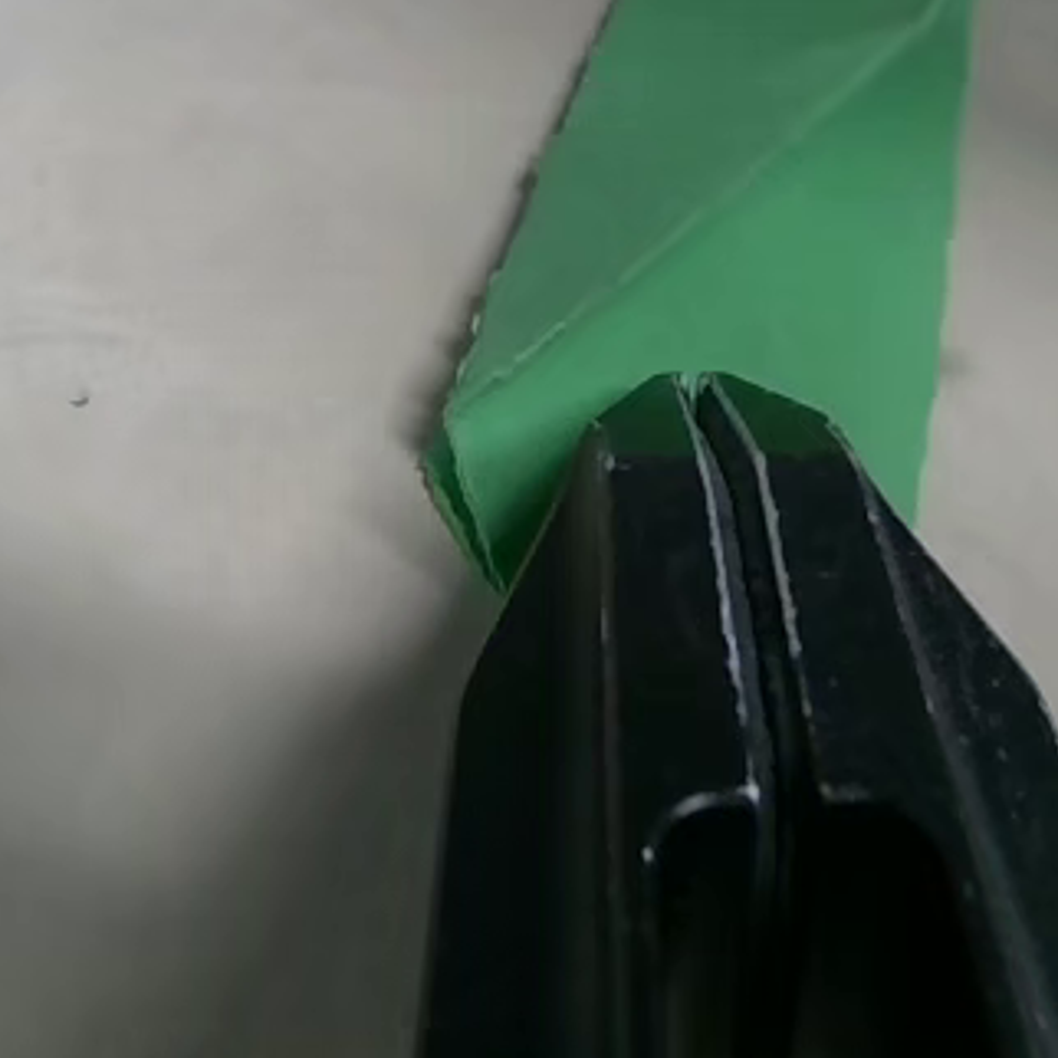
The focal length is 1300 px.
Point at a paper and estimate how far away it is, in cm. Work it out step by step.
Pixel: (773, 113)
Opposite edges: (542, 150), (954, 197)
Span in the image = √((954 − 542)² + (197 − 150)²) = 415 px
Actual span ≈ 4.0 cm
Depth = focal length × actual span ÷ span in the image = 1300 × 4.0 ÷ 415 = 12.5 cm
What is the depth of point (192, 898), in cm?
7.8
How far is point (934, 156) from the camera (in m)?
0.12
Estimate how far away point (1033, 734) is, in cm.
6.4
